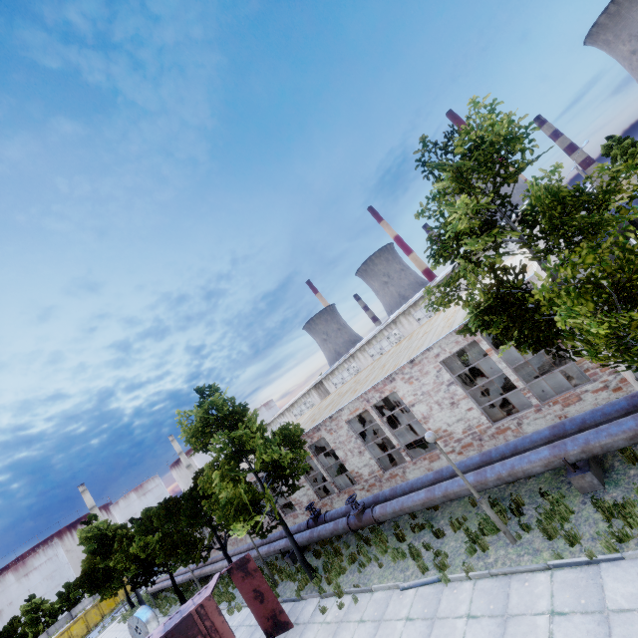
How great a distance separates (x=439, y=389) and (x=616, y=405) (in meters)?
5.77

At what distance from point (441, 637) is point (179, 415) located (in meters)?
12.3

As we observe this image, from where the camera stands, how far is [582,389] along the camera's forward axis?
10555 mm

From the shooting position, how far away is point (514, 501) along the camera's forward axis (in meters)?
9.46

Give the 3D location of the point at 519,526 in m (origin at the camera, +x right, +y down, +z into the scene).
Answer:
(5.41, 5.60, 8.59)

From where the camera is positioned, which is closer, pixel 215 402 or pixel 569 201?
pixel 569 201

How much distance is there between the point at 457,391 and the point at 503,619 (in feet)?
23.7

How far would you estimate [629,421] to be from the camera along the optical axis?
754cm

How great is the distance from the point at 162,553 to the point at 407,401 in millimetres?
14518

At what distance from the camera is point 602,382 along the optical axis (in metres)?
10.2

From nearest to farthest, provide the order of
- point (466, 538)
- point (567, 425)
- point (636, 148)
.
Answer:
point (567, 425), point (466, 538), point (636, 148)

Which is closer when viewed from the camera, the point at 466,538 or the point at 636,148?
the point at 466,538

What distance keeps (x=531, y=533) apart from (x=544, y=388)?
803cm

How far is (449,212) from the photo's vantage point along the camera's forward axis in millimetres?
7719

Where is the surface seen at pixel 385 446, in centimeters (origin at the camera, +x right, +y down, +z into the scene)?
(514, 985, 2472)

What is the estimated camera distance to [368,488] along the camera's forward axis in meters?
17.1

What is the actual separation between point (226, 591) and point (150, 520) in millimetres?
10683

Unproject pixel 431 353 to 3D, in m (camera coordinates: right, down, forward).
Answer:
(4.64, 1.42, 13.20)

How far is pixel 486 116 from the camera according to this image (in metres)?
6.27

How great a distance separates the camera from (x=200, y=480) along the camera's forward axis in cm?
1351

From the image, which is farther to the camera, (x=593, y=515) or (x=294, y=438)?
(x=294, y=438)

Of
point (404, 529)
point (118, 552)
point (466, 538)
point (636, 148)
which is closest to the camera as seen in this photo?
point (466, 538)

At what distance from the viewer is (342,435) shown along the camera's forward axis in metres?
17.2
